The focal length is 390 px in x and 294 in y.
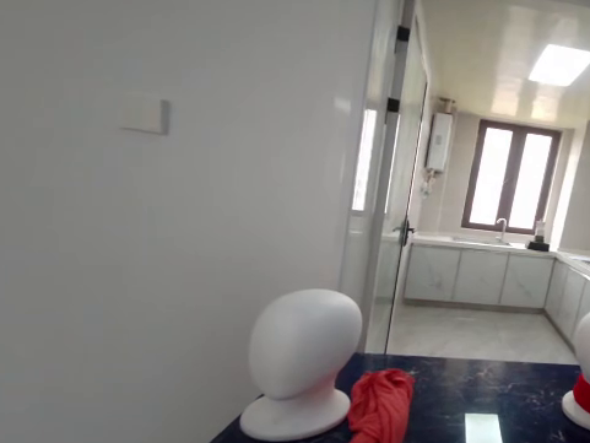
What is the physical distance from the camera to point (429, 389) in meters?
0.767

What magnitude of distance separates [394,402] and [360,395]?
0.095 meters

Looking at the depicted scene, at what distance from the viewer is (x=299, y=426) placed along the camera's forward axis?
0.689 m

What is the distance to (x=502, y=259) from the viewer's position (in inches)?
140.95

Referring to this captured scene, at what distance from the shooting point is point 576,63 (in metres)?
1.729

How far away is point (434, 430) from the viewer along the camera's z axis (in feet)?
2.062

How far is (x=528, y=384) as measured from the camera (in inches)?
28.82

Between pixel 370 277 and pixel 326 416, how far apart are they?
625 mm

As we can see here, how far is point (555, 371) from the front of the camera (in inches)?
31.24

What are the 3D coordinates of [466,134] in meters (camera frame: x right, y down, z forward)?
(1.423, -1.121, 3.484)

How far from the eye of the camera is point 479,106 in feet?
10.562

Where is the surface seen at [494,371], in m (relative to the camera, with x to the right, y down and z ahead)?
(0.424, 0.486, 0.833)

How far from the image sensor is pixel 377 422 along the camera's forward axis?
0.616 metres

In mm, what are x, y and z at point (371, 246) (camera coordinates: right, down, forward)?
(205, 98, 1284)
